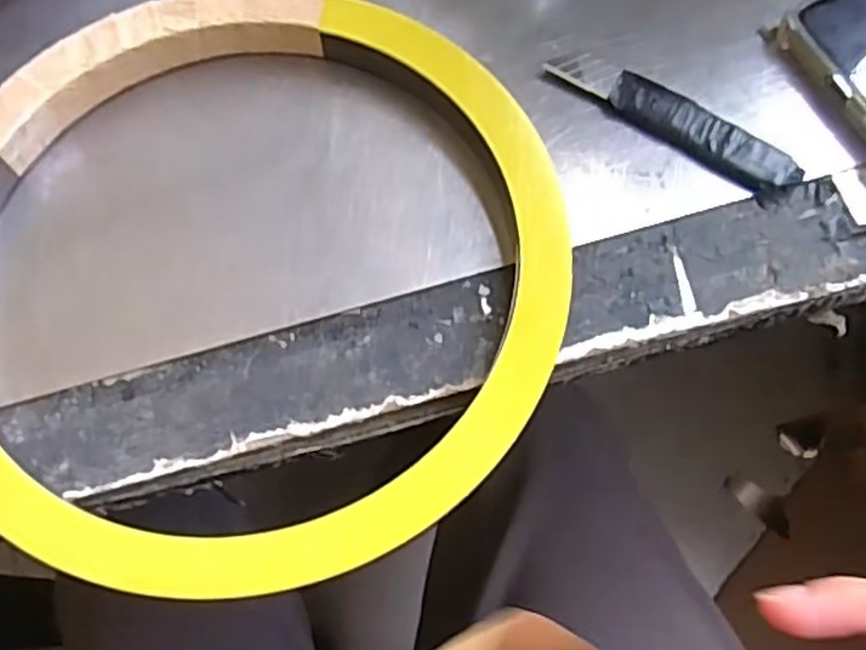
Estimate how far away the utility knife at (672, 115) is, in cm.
29.2
